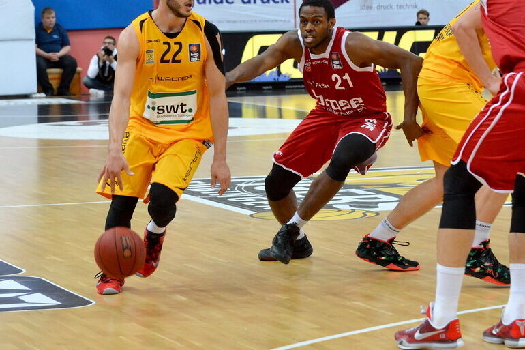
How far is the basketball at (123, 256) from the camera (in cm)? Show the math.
Edge pixels: (120, 227), (120, 279)
Actual size ≈ 28.1 cm
Size in the image = 279 - 227 = 52 px
Focal length ≈ 1030 px
Depth = focal length · actual size / size in the image = 1030 · 28.1 / 52 = 556.6 cm
